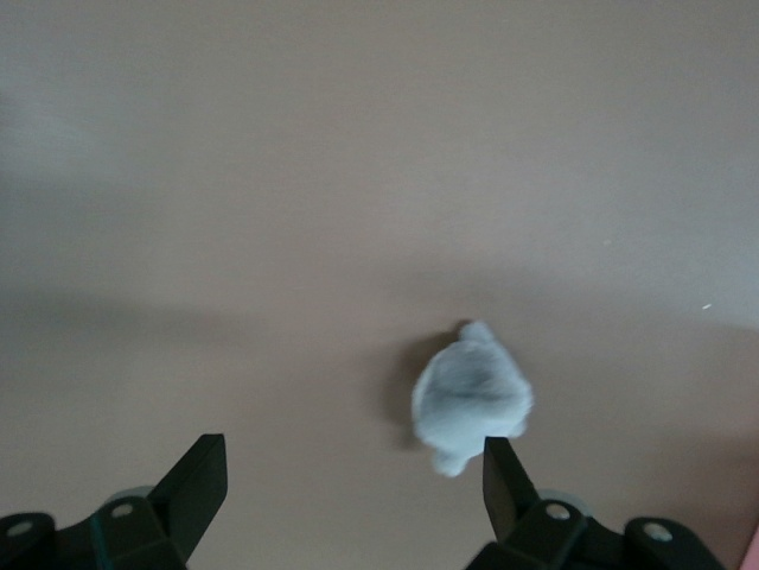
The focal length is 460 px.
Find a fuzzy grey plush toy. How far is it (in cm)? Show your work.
Location: (472, 394)
Edge pixels: (415, 429), (516, 365)
Apparent span = √((516 - 415)² + (429 - 365)²) = 120 px
Actual span ≈ 8.9 cm
Distance = focal length · actual span / apparent span = 460 · 8.9 / 120 = 34.1 cm
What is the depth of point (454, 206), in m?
0.360
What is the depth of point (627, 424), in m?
0.436
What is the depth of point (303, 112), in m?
0.324
